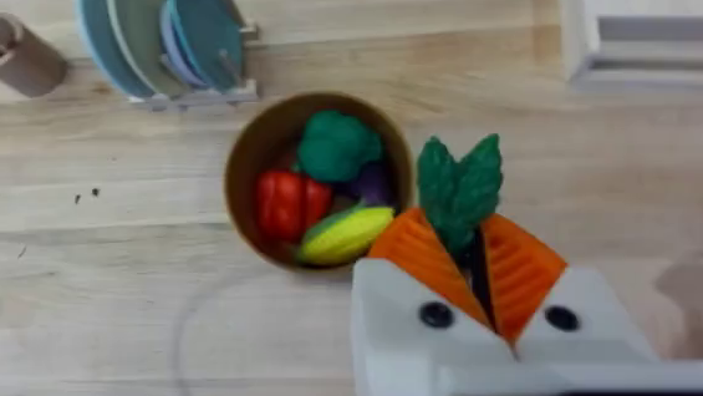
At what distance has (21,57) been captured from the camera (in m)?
0.42

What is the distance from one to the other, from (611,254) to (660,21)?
20.4cm

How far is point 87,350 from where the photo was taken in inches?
15.74

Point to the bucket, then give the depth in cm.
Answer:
(248, 179), 36.2 cm

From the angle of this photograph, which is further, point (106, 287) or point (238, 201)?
point (106, 287)

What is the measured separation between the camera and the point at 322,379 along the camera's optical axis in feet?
1.26

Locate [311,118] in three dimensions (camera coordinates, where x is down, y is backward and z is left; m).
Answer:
(-0.060, -0.345, 0.030)

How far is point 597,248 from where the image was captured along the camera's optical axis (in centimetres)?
40.1

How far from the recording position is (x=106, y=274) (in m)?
0.42

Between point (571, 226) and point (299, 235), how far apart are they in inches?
9.50

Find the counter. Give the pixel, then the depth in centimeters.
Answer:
(98, 310), 40.8 centimeters

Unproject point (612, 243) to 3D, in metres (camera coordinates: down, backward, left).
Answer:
(0.040, -0.401, -0.229)

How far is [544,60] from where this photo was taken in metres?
0.45

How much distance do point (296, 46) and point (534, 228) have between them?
11.47 inches

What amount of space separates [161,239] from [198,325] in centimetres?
8.8

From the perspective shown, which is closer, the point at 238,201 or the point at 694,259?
the point at 238,201

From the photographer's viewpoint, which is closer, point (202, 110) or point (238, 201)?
point (238, 201)

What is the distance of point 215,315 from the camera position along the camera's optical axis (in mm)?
402

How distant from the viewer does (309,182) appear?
1.209 feet
